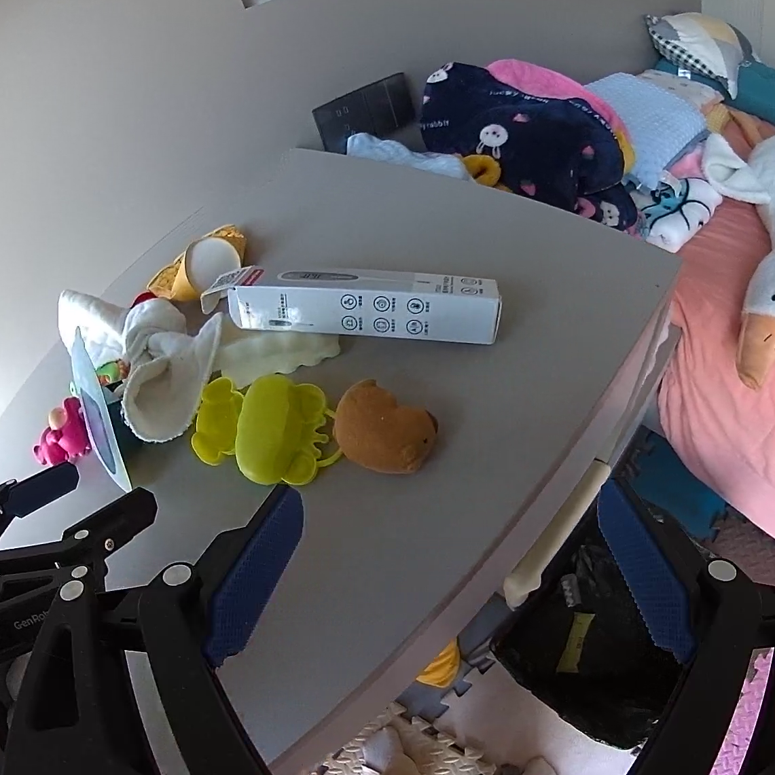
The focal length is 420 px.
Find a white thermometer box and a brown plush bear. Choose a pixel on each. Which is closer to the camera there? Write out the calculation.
White thermometer box: at (327, 299), depth ≈ 20.3 cm
Brown plush bear: at (380, 435), depth ≈ 17.5 cm
Comparison: 17.5 < 20.3
Closer to the camera: brown plush bear
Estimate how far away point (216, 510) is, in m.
0.190
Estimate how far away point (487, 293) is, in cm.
20.7
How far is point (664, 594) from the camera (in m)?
0.069
